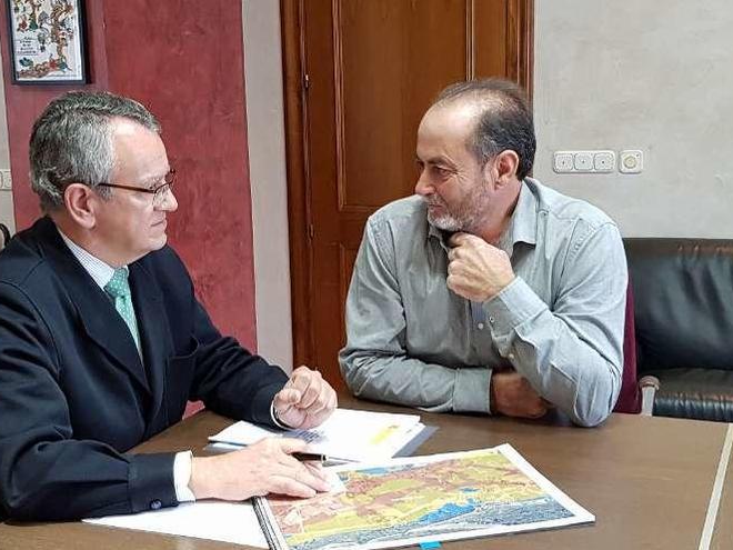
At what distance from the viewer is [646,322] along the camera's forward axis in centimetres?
337

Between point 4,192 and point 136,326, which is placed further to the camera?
point 4,192

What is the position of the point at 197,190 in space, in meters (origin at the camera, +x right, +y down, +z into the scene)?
(-0.64, -0.32, 3.53)

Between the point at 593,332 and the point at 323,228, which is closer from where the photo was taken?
the point at 593,332

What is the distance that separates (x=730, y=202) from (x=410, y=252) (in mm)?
2013

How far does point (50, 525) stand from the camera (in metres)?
1.25

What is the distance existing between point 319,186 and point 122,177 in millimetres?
2469

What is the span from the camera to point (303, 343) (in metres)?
4.14

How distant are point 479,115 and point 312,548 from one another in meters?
0.98

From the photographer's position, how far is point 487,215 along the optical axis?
1.90 metres

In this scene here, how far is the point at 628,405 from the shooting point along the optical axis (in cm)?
200

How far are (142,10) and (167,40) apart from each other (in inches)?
7.2

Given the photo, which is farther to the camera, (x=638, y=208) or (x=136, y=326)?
(x=638, y=208)

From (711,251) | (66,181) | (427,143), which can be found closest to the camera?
(66,181)

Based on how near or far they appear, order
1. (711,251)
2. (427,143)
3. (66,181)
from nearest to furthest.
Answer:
(66,181) < (427,143) < (711,251)

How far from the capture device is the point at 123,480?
1.27 meters

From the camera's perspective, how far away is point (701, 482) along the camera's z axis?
4.42 ft

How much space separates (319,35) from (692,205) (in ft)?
5.27

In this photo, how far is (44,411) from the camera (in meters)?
1.34

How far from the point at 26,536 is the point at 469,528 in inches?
22.6

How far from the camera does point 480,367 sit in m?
1.83

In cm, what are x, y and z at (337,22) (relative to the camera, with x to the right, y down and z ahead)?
(-12, -101, 380)

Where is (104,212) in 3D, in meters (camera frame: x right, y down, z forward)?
(-0.43, -0.10, 1.55)
